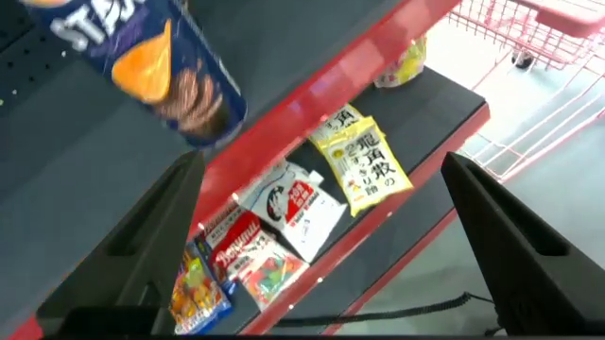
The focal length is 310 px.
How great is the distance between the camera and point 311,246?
24.51 inches

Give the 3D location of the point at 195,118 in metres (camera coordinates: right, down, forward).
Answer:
(-0.077, -0.043, 0.232)

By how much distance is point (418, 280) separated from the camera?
0.990 metres

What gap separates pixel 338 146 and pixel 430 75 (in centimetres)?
28.1

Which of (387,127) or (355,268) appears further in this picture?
(355,268)

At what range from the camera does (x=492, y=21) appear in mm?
611

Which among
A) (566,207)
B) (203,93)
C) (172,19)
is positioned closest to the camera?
(172,19)

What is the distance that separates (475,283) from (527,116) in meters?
0.608

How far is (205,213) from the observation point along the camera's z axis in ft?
0.913

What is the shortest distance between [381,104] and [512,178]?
0.616m

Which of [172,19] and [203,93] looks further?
[203,93]

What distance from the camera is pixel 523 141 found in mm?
1043

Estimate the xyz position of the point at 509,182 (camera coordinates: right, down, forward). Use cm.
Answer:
(69.0, 1.7, 102.2)

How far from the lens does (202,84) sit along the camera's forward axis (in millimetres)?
219

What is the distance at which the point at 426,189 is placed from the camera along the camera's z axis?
1.009m

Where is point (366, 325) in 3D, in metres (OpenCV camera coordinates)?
(0.208, 0.461, 0.978)

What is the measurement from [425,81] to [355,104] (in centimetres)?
16.6

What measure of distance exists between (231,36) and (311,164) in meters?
0.418

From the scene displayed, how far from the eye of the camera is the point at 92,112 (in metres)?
0.352

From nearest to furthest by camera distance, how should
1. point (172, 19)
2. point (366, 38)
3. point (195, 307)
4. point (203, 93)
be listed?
point (172, 19) < point (203, 93) < point (366, 38) < point (195, 307)

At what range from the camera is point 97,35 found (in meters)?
0.169

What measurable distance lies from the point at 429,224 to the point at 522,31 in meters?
0.579

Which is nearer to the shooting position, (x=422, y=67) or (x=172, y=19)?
(x=172, y=19)
